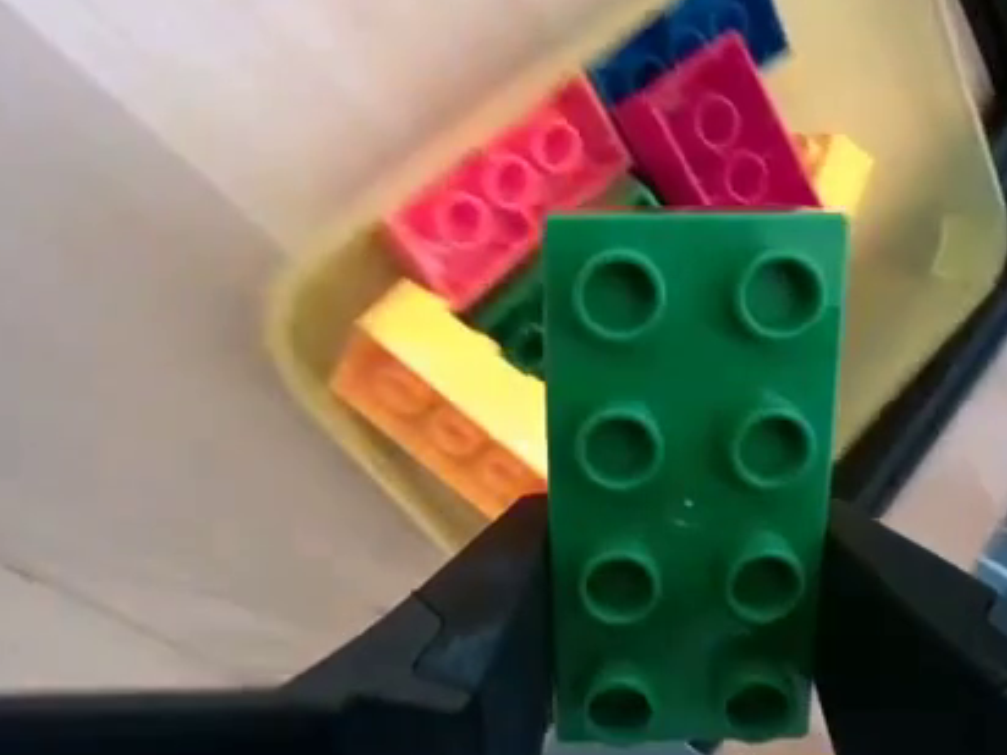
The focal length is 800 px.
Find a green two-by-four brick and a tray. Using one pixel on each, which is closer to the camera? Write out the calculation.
Green two-by-four brick: at (685, 494), depth ≈ 8.8 cm
Tray: at (343, 419), depth ≈ 21.4 cm
Compare the depths: 8.8 < 21.4
Closer: green two-by-four brick
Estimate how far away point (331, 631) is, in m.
0.226
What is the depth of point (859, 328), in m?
0.256
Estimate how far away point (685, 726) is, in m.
0.095
